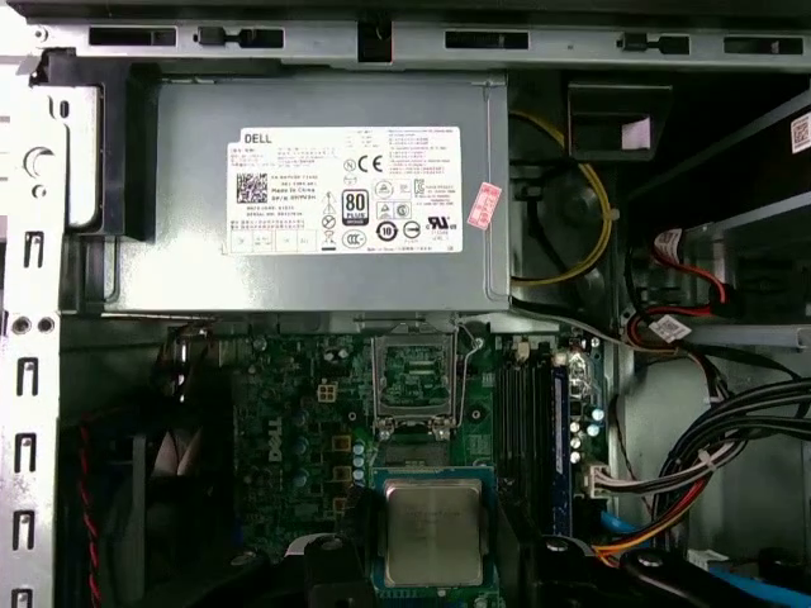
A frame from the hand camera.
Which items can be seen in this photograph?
A power supply, a green circuit board, a processor, a memory module, cables and gripper fingers are in view.
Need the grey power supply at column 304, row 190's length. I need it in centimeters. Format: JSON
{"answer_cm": 11.5}
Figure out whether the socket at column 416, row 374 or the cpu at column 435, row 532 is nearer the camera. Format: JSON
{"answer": "cpu"}
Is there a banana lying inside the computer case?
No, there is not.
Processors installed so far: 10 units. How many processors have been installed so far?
A total of 10 units have been installed so far.
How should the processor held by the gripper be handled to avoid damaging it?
By its edges, without touching the contacts.
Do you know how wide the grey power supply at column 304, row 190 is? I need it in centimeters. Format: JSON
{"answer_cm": 7.9}
